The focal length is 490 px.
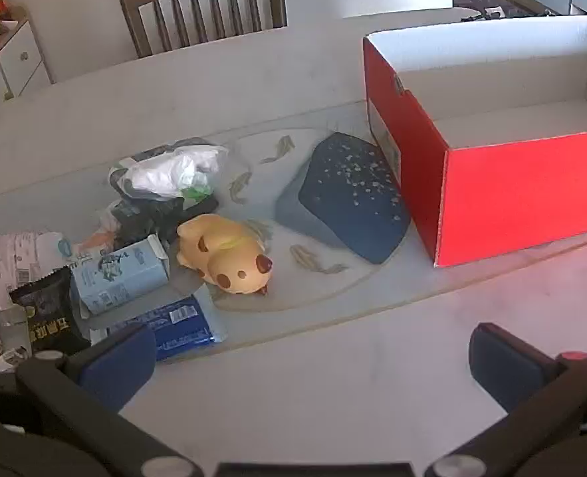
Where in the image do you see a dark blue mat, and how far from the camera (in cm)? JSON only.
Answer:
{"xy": [347, 203], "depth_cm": 43.7}

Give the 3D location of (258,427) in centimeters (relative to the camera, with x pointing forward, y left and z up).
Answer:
(29.5, 2.2, -11.9)

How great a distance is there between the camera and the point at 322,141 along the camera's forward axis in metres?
0.515

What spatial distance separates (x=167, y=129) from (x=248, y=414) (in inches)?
15.34

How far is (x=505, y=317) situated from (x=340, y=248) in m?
0.143

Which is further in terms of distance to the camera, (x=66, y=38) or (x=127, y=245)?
(x=66, y=38)

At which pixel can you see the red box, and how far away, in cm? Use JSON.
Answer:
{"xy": [546, 163], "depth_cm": 30.5}

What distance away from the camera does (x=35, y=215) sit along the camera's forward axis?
1.628 feet

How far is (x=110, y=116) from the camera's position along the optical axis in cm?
63.3

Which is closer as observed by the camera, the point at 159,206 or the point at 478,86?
the point at 159,206

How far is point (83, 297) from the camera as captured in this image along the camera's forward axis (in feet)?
1.163

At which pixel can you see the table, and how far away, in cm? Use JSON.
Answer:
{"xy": [526, 289], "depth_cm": 33.9}

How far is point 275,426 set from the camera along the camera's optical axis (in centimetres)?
29.5

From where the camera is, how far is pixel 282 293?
373 mm

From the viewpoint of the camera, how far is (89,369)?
9.4 centimetres

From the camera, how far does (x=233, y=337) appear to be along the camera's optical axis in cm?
35.0

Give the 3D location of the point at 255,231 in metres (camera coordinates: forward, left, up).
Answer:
(0.428, 0.033, 0.006)

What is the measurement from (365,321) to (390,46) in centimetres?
27.0

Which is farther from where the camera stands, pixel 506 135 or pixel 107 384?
pixel 506 135

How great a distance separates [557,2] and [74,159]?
2923mm
